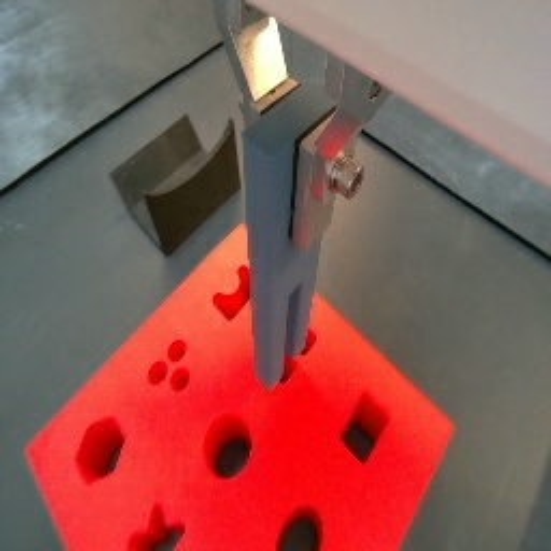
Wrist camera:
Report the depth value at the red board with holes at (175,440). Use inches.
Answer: 10
